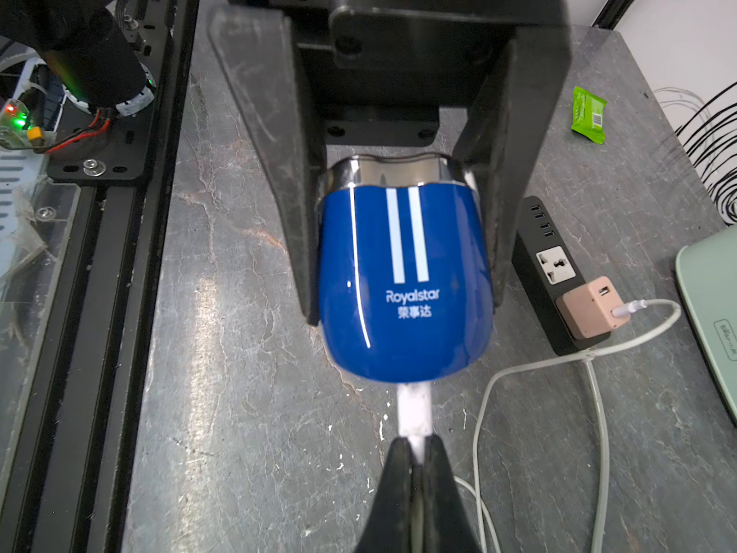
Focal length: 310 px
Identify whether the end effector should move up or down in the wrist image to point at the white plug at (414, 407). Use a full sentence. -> Seen from the hand camera, aiming at the white plug at (414, 407) calls for a shift up.
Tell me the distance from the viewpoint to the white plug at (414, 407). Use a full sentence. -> The white plug at (414, 407) has a depth from the camera of 9.1 cm.
